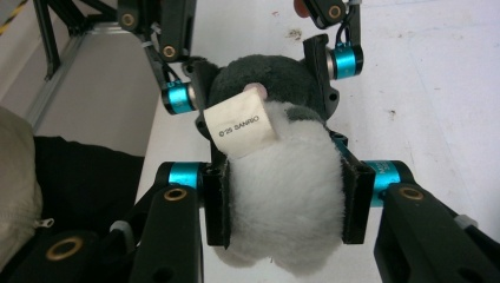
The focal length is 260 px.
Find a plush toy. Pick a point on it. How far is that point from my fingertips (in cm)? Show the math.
Where the fingertips would meet: pixel (269, 156), depth ≈ 11.2 cm
Plush toy: pixel (285, 177), depth ≈ 7.9 cm
Ahead = object depth - fingertip depth = 7.9 - 11.2 = -3.3 cm
Right of the fingertips ≈ 0.2 cm
Down from the fingertips ≈ 0.5 cm
Straight-line distance = √(ahead² + right² + down²) = √((-3.3)² + 0.2² + 0.5²) = 3.3 cm
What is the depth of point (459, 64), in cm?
27.9
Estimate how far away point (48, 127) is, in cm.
113.8
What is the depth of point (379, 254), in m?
0.07
